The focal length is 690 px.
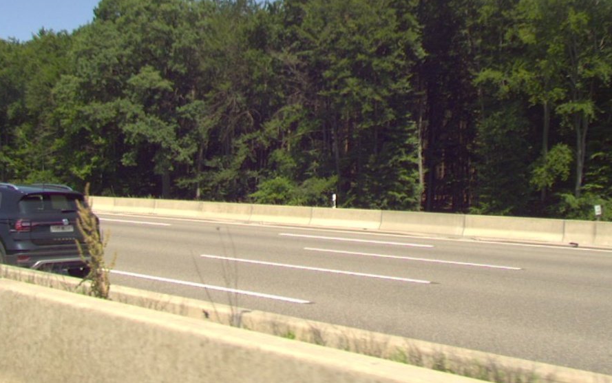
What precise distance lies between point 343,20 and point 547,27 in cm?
1833

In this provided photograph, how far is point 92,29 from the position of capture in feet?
251

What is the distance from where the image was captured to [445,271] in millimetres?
14612

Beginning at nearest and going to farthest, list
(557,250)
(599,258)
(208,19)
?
(599,258)
(557,250)
(208,19)

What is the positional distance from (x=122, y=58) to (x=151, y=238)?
57.2 metres

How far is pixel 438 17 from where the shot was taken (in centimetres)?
5856

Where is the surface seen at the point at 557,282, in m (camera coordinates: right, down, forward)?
(4.58, 1.59, 13.01)

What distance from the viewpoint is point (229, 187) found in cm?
6309

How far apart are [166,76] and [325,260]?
183 ft

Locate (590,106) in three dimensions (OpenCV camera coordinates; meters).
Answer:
(19.33, -5.67, 48.05)

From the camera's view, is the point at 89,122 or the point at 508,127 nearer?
the point at 508,127

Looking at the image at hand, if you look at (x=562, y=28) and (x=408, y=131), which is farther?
(x=408, y=131)

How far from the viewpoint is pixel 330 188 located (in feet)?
187

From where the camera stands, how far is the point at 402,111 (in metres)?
64.9

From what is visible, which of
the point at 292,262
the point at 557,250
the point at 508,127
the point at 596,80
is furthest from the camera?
the point at 508,127

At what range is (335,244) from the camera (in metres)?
21.5

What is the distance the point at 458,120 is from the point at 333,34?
69.5 feet

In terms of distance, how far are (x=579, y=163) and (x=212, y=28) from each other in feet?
107

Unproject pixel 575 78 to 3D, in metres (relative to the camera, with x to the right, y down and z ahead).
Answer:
(18.81, -7.70, 49.15)

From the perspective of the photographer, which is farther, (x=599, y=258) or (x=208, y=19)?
(x=208, y=19)

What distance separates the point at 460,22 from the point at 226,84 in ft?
68.8

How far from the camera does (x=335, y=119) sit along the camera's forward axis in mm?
59790

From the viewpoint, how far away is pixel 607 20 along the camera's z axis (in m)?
49.1
